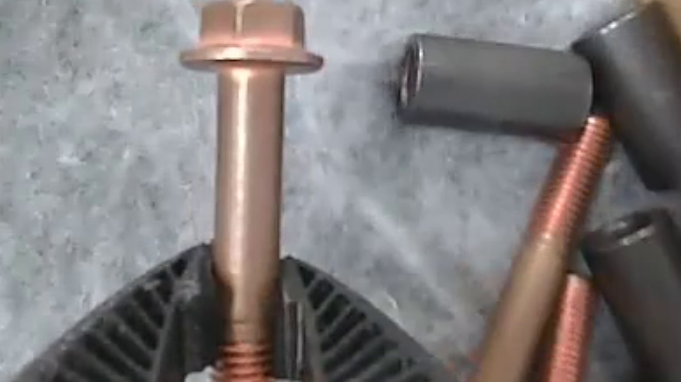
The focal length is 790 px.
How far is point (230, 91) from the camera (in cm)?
12.3
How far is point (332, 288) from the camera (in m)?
0.119
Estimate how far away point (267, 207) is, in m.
0.124
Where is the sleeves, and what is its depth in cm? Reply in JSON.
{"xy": [494, 86], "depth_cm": 16.3}
